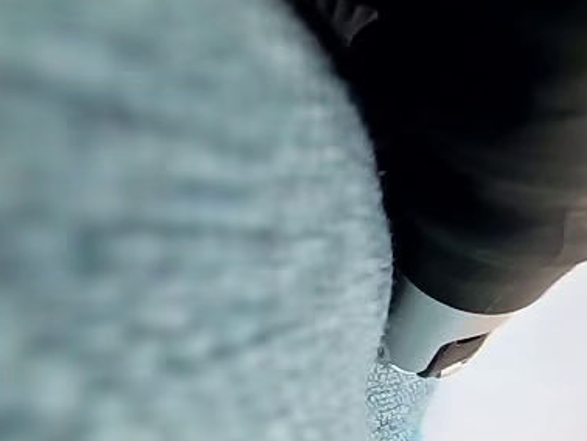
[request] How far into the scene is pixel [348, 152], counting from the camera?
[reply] Around 6.6 cm.
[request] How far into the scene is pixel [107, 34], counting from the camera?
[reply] Around 3.9 cm.
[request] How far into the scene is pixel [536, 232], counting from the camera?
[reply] Around 7.2 cm.
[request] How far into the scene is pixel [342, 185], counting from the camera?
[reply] Around 6.3 cm.
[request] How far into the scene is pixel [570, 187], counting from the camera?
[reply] Around 6.5 cm.
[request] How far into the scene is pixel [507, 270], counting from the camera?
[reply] Around 7.5 cm.
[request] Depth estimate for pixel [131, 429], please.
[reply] Pixel [131, 429] sits about 3.6 cm away.
